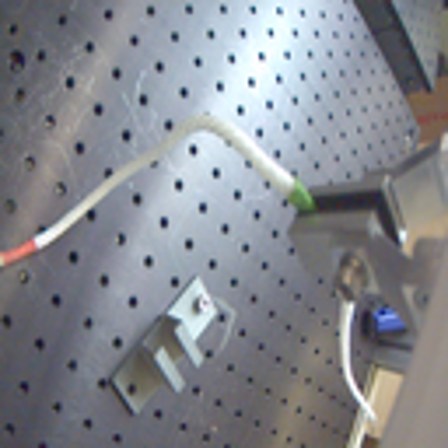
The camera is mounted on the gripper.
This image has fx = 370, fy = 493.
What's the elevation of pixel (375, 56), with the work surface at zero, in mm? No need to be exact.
0 mm
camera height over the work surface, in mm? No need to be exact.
252 mm
